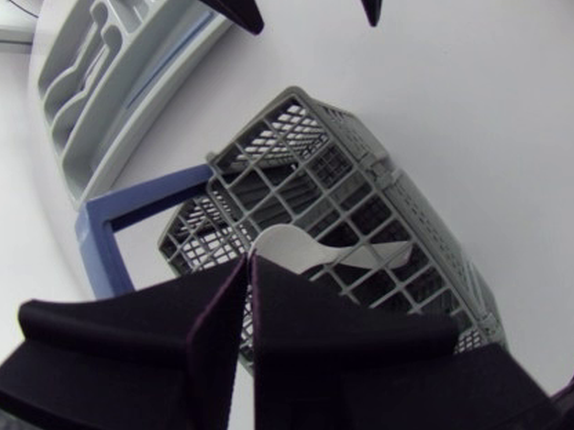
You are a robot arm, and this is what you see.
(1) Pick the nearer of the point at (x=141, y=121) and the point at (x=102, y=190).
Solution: the point at (x=141, y=121)
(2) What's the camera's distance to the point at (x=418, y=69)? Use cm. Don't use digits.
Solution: twenty-two centimetres
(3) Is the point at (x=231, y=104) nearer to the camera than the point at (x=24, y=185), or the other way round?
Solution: the point at (x=231, y=104)
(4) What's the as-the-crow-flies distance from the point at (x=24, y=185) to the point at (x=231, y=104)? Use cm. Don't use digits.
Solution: sixty-five centimetres
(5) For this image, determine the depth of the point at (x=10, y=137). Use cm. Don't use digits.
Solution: fifty-eight centimetres
